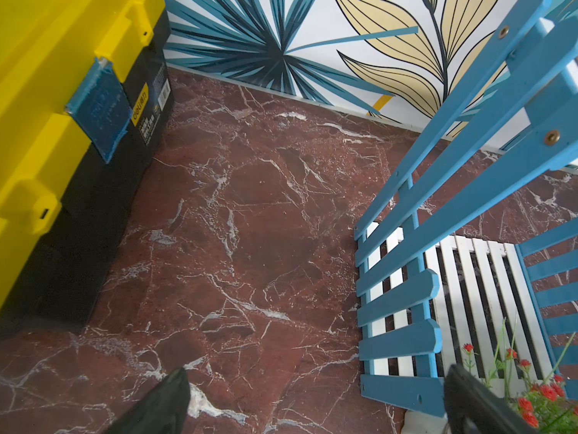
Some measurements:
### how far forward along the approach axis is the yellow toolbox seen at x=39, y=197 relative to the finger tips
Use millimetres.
107 millimetres

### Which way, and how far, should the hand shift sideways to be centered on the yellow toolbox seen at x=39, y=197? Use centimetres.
left by 19.3 centimetres

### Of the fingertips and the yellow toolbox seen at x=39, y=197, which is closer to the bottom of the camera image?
the fingertips

